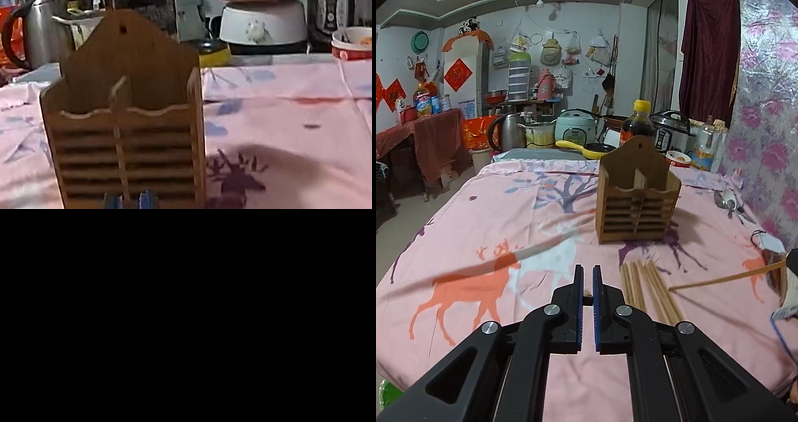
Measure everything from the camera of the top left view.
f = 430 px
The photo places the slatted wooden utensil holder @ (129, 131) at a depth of 38.5 centimeters.
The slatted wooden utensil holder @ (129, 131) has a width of 14.9 centimeters.
